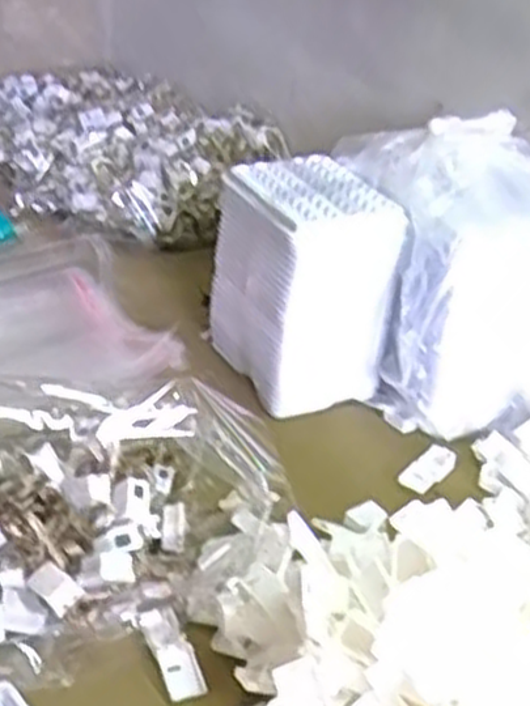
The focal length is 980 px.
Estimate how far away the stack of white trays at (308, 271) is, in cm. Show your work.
Opposite edges: (310, 155), (308, 414)
True size ≈ 20.2 cm
Apparent size = √((310 - 308)² + (414 - 155)²) = 259 px
Depth = focal length · true size / apparent size = 980 · 20.2 / 259 = 76.4 cm
